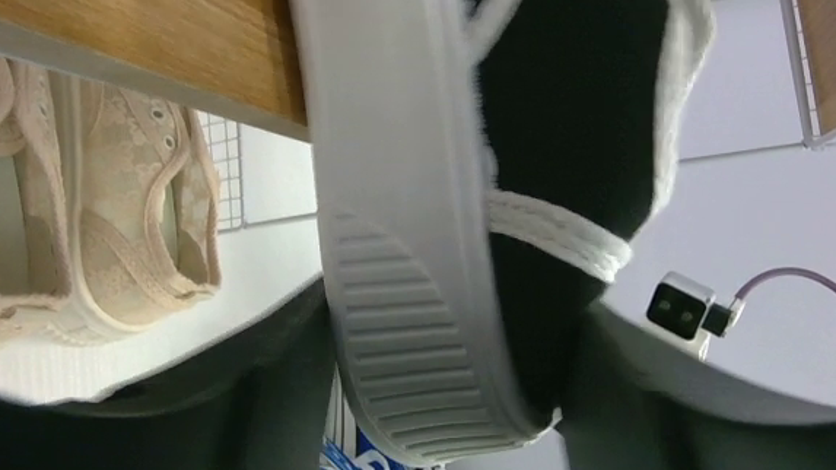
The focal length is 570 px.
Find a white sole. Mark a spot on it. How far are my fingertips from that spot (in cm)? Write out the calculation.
Where the fingertips would meet: pixel (441, 284), depth ≈ 14.9 cm
White sole: pixel (435, 396), depth ≈ 11.4 cm
Ahead = object depth - fingertip depth = 11.4 - 14.9 = -3.5 cm
Right of the fingertips ≈ -0.1 cm
Down from the fingertips ≈ 1.8 cm
Distance = sqrt(ahead^2 + right^2 + down^2) = sqrt((-3.5)^2 + (-0.1)^2 + 1.8^2) = 3.9 cm
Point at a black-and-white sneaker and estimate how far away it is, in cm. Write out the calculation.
Location: (504, 21)
Edges: (316, 166), (678, 115)
Size in the image = sqrt((678 - 316)^2 + (166 - 115)^2) = 366 px
Real size ≈ 6.9 cm
Depth = focal length * real size / size in the image = 570 * 6.9 / 366 = 10.7 cm
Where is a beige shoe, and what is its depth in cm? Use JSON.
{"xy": [16, 276], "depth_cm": 22.0}
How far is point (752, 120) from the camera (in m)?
0.778
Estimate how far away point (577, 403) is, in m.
0.107
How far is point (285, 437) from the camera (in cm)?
9.4
